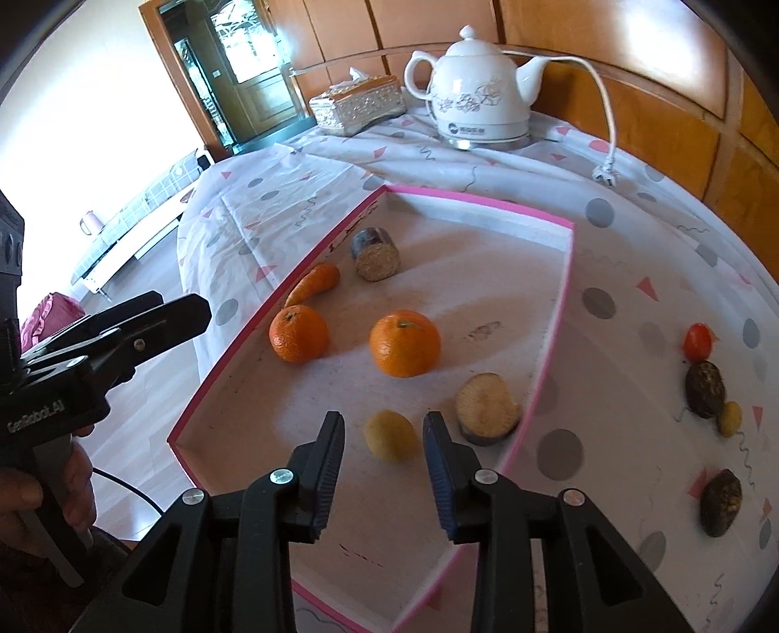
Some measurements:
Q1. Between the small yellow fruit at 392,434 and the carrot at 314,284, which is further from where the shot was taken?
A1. The carrot

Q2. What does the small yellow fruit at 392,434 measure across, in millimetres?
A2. Approximately 26 millimetres

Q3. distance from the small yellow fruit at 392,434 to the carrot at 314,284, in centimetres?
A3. Approximately 13.0 centimetres

